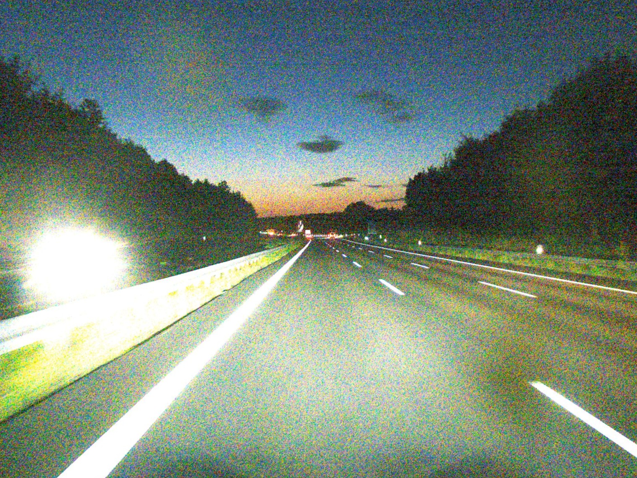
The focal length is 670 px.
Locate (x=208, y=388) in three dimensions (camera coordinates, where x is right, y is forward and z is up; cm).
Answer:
(-112, 691, -145)

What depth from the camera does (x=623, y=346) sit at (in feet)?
32.7

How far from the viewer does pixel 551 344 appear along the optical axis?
10019 mm

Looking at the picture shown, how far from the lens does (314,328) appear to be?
11618 millimetres

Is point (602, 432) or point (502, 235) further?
point (502, 235)

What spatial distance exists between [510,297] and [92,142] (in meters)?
70.6

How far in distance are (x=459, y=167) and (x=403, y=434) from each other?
72417 mm

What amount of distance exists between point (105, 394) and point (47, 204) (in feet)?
235

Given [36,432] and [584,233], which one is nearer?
[36,432]

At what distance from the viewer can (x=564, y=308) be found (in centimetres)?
1545

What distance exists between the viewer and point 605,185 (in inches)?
1582

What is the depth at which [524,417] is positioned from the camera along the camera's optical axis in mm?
5858

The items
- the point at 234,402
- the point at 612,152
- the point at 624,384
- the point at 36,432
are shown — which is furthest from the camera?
the point at 612,152

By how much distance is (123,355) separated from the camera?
8950mm

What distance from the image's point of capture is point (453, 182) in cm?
7368

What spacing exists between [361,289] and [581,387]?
43.3 feet

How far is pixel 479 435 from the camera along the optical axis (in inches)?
210

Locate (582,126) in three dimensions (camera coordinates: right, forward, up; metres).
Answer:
(18.35, 46.50, 7.46)

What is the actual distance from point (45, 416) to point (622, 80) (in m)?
38.8

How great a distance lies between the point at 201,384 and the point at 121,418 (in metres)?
1.47

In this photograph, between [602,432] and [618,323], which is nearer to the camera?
[602,432]

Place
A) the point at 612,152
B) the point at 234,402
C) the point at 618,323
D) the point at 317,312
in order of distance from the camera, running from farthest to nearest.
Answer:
1. the point at 612,152
2. the point at 317,312
3. the point at 618,323
4. the point at 234,402

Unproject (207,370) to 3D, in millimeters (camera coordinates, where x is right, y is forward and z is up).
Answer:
(-1282, 7872, -1451)
